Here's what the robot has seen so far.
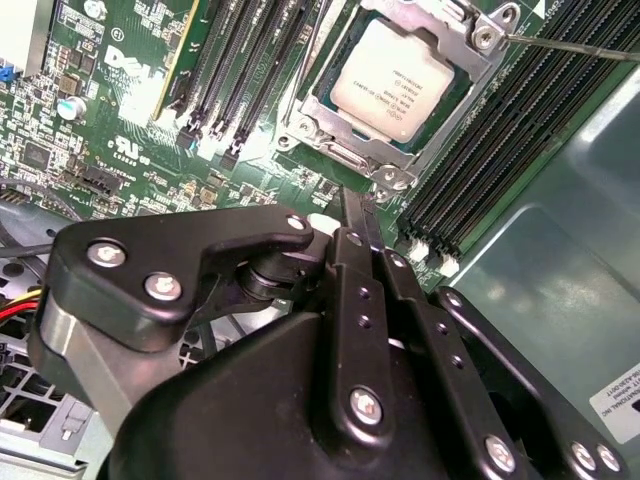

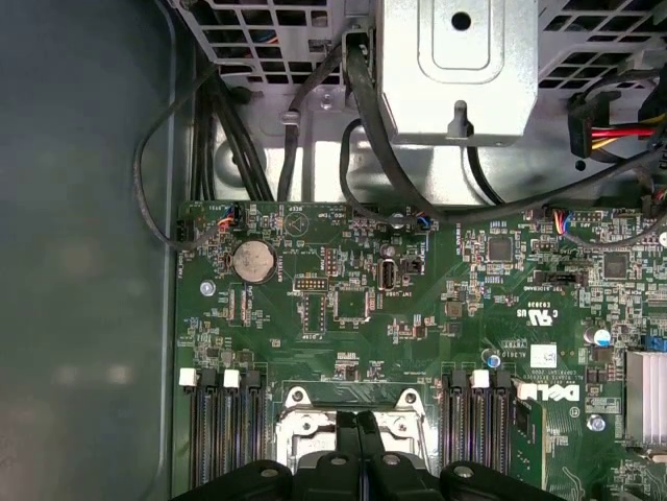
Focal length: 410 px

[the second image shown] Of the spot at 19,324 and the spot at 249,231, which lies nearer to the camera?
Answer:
the spot at 19,324
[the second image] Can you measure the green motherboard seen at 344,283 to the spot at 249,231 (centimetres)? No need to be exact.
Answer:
~5 cm
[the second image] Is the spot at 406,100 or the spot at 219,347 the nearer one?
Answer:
the spot at 406,100
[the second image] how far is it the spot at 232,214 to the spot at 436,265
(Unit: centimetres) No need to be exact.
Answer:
~10 cm
